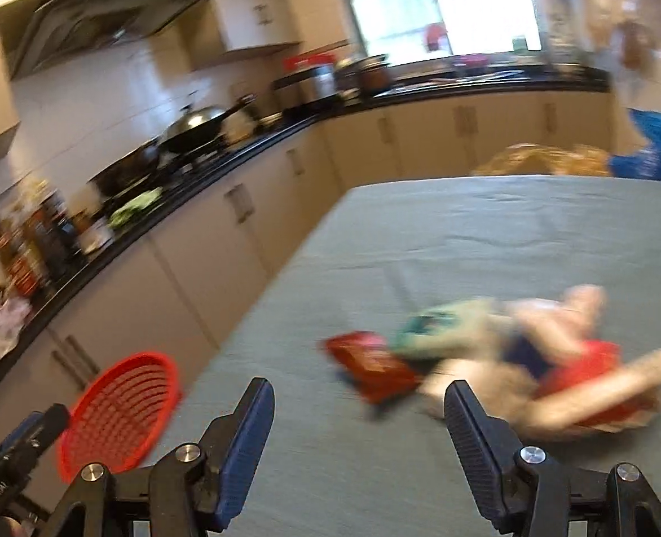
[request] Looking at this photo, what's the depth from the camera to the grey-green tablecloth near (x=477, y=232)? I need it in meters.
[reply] It's about 0.410 meters away.
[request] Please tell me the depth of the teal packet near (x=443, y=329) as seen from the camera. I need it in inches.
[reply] It's about 9.7 inches away.
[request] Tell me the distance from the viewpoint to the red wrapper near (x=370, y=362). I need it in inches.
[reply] 9.9 inches from the camera.
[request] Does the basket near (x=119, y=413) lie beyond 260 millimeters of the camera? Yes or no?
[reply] Yes
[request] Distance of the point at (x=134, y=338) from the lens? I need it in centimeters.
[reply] It's roughly 83.5 centimeters from the lens.
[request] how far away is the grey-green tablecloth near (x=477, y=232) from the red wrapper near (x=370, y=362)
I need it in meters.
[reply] About 0.252 meters.
